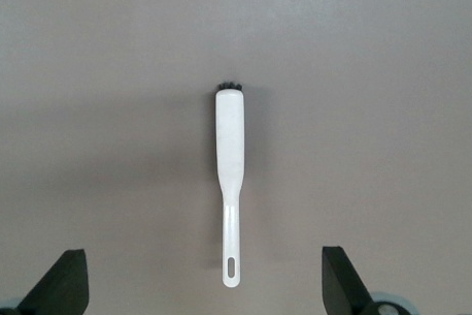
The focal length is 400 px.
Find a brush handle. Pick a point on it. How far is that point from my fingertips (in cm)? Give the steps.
Where the fingertips would meet: pixel (205, 254), depth ≈ 16.4 cm
Brush handle: pixel (232, 210), depth ≈ 56.4 cm
Ahead = object depth - fingertip depth = 56.4 - 16.4 = 40.0 cm
Right of the fingertips ≈ 1.2 cm
Down from the fingertips ≈ 8.3 cm
Straight-line distance = sqrt(ahead^2 + right^2 + down^2) = sqrt(40.0^2 + 1.2^2 + 8.3^2) = 40.9 cm
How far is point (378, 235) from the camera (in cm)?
63.4
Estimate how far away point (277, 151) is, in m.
0.607
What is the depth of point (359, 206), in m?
0.624
